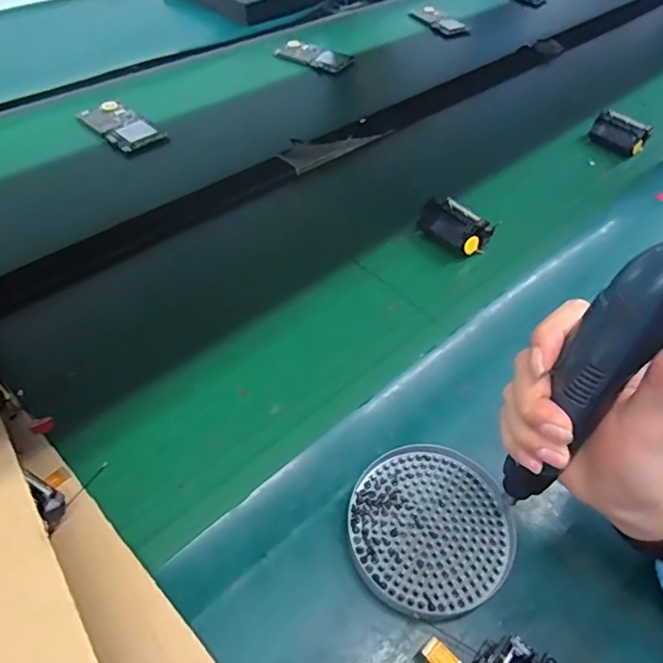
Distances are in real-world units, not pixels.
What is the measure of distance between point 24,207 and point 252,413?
362mm

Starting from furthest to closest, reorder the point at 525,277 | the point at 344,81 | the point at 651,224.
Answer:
the point at 344,81 → the point at 651,224 → the point at 525,277

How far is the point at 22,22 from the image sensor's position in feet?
3.22

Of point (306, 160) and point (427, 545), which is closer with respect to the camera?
point (427, 545)

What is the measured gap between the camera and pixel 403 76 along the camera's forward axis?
104.1 centimetres

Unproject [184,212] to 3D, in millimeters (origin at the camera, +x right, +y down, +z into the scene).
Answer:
(-163, -132, 606)

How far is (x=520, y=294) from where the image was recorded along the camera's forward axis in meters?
0.52

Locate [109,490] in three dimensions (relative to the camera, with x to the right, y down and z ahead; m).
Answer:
(-0.161, 0.116, 0.393)

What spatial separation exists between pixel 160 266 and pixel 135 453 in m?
0.24

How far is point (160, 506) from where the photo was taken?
0.39 m

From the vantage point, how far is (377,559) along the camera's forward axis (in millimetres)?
350

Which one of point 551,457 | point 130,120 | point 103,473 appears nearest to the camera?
point 551,457

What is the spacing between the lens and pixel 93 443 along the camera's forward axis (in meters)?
0.42

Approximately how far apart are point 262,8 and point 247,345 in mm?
739

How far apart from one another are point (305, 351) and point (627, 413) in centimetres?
28.6

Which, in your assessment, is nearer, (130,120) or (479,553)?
(479,553)

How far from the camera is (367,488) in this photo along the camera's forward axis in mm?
379

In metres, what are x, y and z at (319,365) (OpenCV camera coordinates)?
(-0.010, 0.031, 0.477)

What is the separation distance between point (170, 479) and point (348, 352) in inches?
7.22

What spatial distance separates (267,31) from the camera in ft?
3.13

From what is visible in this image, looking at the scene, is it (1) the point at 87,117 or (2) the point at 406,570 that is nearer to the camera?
(2) the point at 406,570

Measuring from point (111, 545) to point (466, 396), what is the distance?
0.29 metres

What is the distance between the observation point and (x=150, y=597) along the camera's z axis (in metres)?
0.34
